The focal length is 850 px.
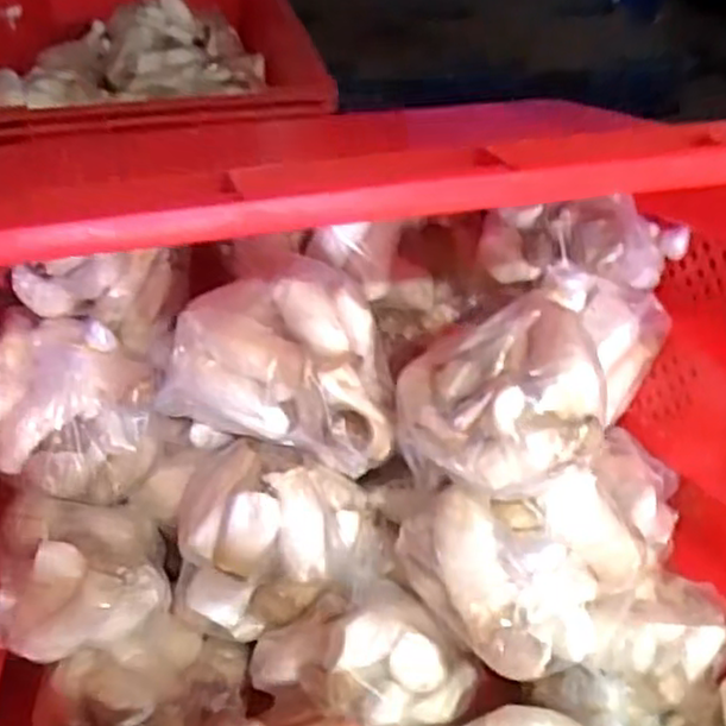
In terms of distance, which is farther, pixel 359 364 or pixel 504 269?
pixel 504 269

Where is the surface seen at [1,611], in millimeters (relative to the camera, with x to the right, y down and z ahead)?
(-253, 174, 577)

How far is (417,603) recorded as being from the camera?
587 mm

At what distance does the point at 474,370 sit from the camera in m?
0.522

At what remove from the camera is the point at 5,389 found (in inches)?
23.29

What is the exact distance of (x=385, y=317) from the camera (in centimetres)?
67.9

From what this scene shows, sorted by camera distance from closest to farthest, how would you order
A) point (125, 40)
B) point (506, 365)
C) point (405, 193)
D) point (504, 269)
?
point (405, 193), point (506, 365), point (504, 269), point (125, 40)

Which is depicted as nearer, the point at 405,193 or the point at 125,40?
the point at 405,193

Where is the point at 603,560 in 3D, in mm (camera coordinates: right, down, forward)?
(153, 125, 536)

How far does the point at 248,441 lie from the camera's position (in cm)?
58.6

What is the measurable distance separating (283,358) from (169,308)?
17.0 cm

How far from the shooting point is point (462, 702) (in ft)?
1.897

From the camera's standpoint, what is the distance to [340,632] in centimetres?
54.3

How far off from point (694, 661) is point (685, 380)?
0.659 feet

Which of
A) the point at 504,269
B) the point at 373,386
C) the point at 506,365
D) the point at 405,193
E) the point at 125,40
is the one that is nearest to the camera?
the point at 405,193

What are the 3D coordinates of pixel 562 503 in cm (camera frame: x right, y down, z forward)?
(13.0, 9.1, 55.1)

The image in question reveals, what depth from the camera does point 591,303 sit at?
62.2 centimetres

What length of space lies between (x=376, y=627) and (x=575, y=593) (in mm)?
132

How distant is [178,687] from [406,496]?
219 millimetres

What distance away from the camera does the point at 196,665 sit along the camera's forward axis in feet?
1.959

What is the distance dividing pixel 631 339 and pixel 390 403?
0.184 meters

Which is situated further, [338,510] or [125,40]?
[125,40]

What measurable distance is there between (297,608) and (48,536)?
180mm
